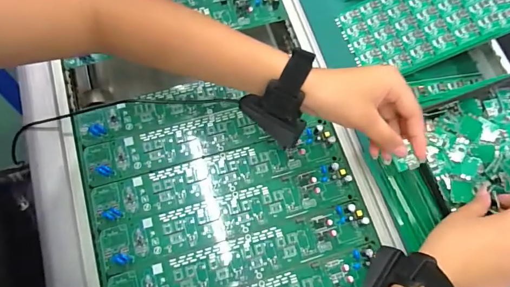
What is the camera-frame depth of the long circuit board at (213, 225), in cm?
38.9
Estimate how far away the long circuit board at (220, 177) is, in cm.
40.2
